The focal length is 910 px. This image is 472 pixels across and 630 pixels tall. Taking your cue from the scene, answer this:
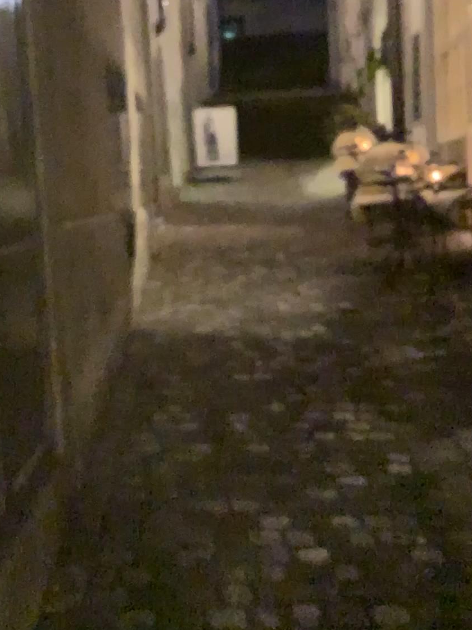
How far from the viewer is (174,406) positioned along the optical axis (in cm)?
382

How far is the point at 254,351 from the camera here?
457 cm

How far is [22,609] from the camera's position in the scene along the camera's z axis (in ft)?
6.55

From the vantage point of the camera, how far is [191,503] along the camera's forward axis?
293 centimetres

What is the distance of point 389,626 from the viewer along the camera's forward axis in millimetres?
2247

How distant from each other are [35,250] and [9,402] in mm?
559

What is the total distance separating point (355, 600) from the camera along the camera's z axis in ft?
7.76

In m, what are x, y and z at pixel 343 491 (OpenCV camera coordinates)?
(0.35, 0.58, 3.02)

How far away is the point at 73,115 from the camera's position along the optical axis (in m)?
3.46

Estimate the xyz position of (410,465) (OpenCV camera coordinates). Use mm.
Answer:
(608, 524, 3209)

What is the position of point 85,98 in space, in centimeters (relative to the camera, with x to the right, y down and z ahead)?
(-63, -90, 374)

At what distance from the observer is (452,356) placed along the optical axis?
4421mm

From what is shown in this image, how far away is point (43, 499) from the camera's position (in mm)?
2667
